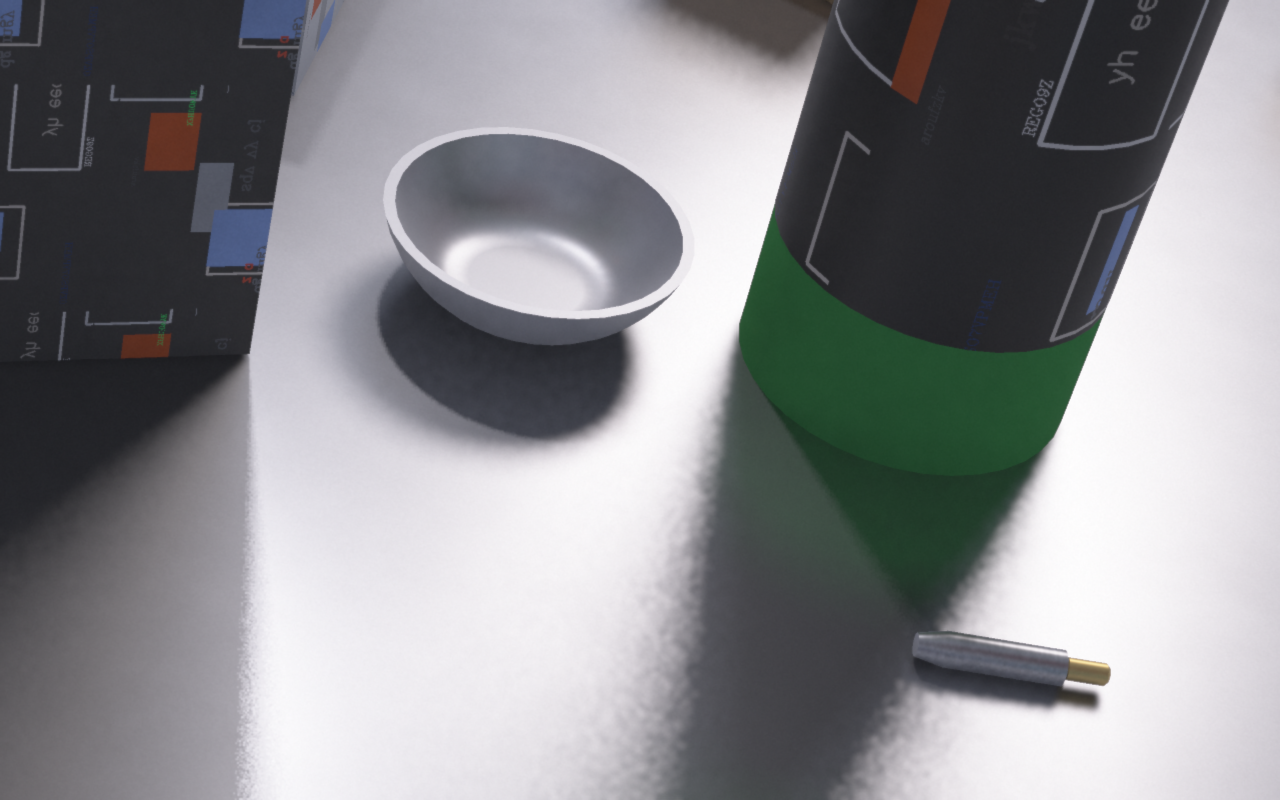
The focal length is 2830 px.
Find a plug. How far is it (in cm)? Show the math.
Location: (1007, 659)
Endpoints: (913, 643), (1110, 675)
Span in pixels = √((1110 − 913)² + (675 − 643)²) = 200 px
True span ≈ 4.7 cm
Distance from the camera = focal length × true span / span in pixels = 2830 × 4.7 / 200 = 66.5 cm
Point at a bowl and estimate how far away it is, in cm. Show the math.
Location: (536, 233)
Endpoints: (384, 194), (683, 279)
Span in pixels = √((683 − 384)² + (279 − 194)²) = 311 px
True span ≈ 7.8 cm
Distance from the camera = focal length × true span / span in pixels = 2830 × 7.8 / 311 = 71.0 cm
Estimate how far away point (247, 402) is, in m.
0.673
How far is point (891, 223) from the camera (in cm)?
66.7
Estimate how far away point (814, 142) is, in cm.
68.2
